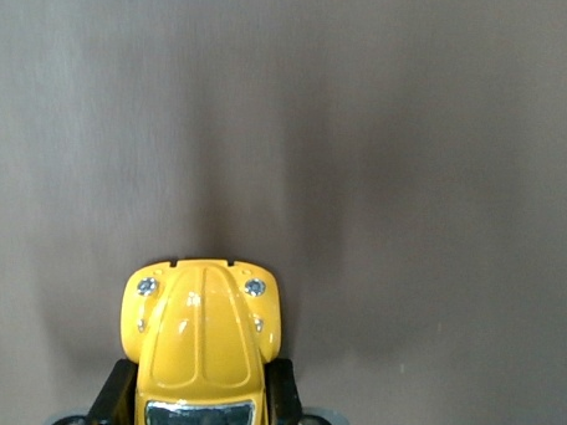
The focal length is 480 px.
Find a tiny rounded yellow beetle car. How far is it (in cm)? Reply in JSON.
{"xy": [199, 318], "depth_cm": 13.1}
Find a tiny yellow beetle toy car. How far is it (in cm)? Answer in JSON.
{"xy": [202, 399], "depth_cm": 12.6}
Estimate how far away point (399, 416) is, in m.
0.17
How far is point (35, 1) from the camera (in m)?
0.14
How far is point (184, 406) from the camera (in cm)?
12.6
